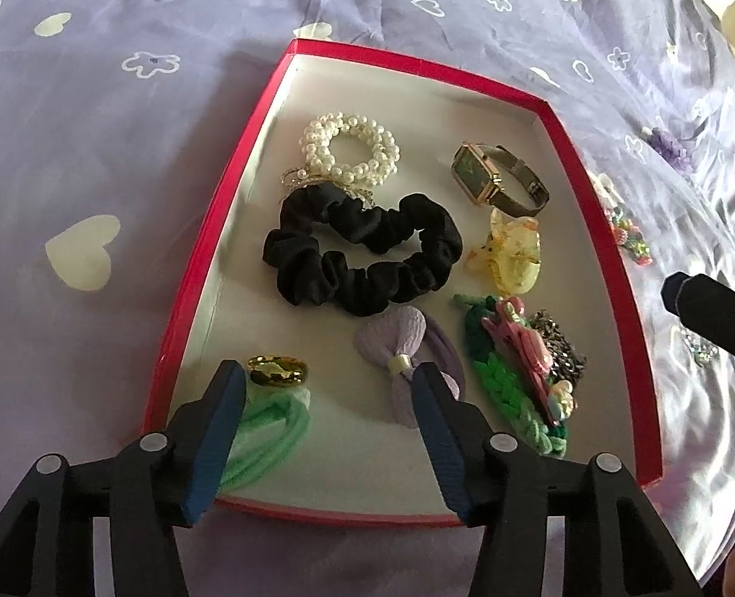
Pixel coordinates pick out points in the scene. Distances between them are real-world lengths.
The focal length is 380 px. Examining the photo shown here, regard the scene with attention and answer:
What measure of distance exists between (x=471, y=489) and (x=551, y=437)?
83 millimetres

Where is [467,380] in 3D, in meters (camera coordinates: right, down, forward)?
(0.043, 0.035, 0.154)

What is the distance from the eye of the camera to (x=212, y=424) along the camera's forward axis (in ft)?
0.276

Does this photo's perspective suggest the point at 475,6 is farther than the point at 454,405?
Yes

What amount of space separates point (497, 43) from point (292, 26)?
0.218m

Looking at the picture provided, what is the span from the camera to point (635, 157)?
1.043ft

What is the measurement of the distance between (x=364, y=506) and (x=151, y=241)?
13.4 cm

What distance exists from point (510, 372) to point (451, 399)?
2.41 inches

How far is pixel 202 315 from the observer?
0.434ft

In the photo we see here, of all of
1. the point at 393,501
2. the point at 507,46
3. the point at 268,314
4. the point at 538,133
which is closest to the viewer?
the point at 393,501

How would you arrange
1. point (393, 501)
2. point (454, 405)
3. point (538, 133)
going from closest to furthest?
point (454, 405), point (393, 501), point (538, 133)

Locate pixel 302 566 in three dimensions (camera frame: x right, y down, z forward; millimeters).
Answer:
(-19, 88, 100)

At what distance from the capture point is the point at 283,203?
16.0 cm

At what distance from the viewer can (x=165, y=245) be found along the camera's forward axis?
0.141 meters

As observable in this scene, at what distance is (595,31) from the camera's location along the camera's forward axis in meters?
0.389

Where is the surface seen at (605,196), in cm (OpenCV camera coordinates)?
(20.4, -8.2, 26.6)

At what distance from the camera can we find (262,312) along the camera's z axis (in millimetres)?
146

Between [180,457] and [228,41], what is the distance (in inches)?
11.19

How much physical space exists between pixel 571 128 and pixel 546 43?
0.194 metres

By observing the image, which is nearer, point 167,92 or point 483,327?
point 483,327

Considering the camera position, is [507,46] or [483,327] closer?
[483,327]

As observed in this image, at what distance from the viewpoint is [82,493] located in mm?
57

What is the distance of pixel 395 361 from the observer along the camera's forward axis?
14.1 cm
